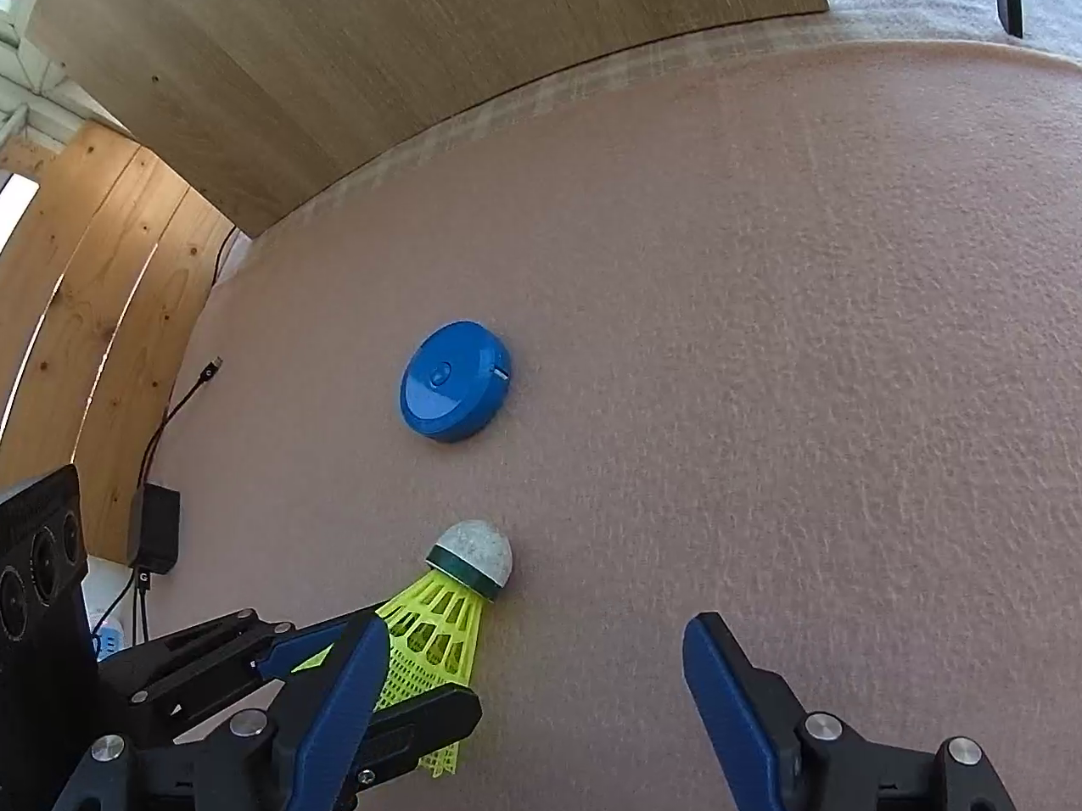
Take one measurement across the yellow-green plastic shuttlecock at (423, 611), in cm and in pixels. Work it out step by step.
Actual span ≈ 3.0 cm
Endpoints: (391, 599), (477, 631)
Span in pixels = sqrt((477 - 391)^2 + (631 - 599)^2) = 92 px
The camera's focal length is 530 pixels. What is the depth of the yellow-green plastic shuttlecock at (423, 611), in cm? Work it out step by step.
Depth = focal length * actual span / span in pixels = 530 * 3.0 / 92 = 17.3 cm
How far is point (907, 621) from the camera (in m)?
0.107
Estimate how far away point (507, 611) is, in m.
0.174
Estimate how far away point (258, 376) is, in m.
0.337
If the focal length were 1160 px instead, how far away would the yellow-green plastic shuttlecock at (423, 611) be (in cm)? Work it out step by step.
Depth = focal length * actual span / span in pixels = 1160 * 3.0 / 92 = 37.8 cm
